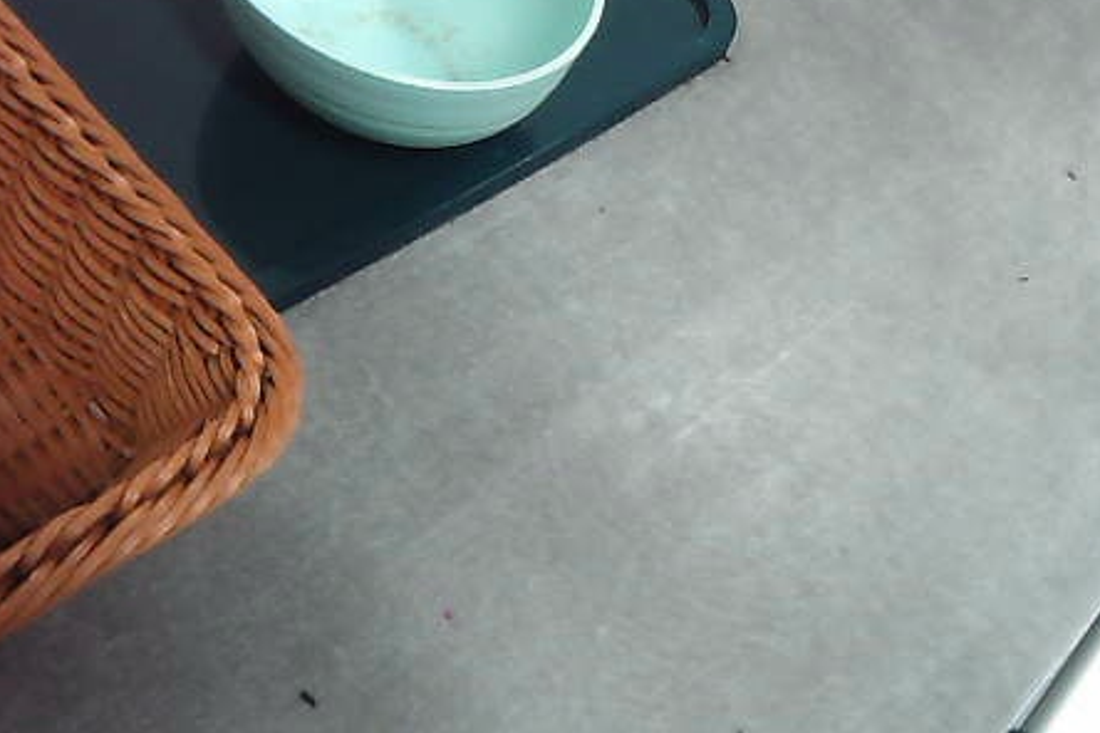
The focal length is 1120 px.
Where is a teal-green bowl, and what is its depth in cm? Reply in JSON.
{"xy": [419, 26], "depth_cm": 40.0}
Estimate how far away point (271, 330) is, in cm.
27.3
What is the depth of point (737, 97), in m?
0.449
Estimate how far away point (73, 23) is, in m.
0.352
